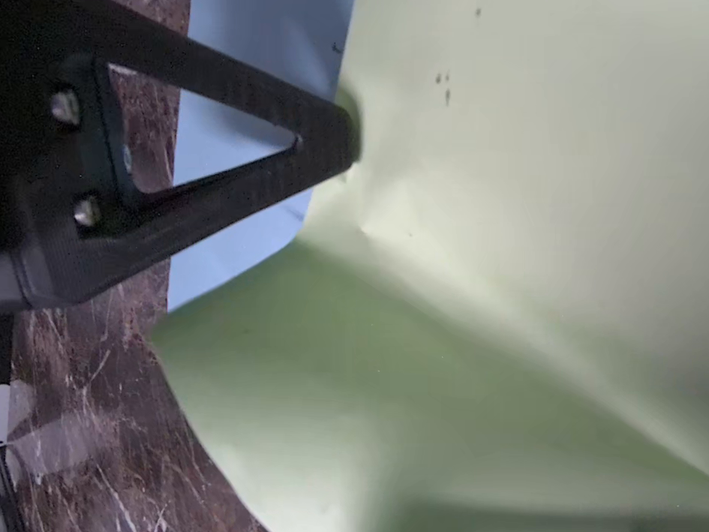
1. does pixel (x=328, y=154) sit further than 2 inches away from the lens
Yes
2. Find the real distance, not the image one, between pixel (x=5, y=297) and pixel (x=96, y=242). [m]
0.018 metres
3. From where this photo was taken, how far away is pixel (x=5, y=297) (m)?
0.115 metres
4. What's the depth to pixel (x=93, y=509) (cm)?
36.8 centimetres
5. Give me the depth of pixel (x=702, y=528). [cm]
7.3 centimetres
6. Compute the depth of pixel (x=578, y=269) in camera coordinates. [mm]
87 millimetres
